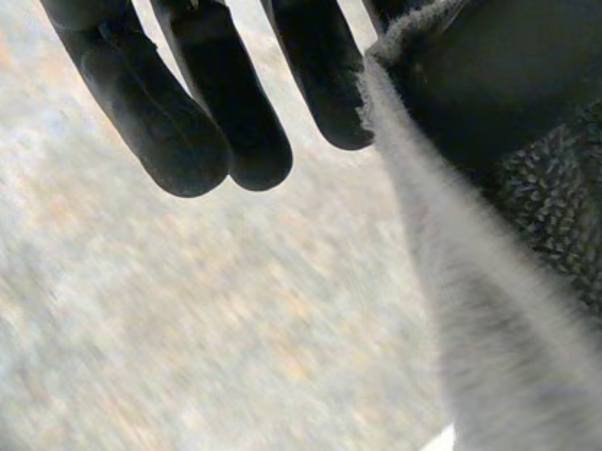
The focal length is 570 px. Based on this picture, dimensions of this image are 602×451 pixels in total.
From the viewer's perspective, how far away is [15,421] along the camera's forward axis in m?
0.56

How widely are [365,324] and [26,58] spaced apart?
0.43 meters

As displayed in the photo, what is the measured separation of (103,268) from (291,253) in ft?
0.59

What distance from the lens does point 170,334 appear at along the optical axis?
56.5cm

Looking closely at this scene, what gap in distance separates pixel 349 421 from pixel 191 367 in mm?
161

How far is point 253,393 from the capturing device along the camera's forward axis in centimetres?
56.2

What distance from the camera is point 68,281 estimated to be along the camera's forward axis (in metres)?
0.57

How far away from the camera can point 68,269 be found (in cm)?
56.8

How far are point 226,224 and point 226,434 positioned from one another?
0.20m

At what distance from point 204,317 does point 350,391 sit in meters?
0.16

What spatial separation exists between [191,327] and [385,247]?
0.670 feet

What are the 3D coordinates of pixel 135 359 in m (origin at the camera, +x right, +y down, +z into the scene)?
(-0.157, 0.127, 0.564)

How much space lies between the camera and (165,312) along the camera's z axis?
1.855 feet

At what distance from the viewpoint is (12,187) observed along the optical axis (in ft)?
1.88

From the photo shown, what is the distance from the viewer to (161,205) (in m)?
0.57

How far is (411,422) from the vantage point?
0.56 metres

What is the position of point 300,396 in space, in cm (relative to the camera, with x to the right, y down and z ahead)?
(0.0, 16.6, 56.2)

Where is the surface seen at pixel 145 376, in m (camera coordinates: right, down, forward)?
(-0.147, 0.144, 0.563)
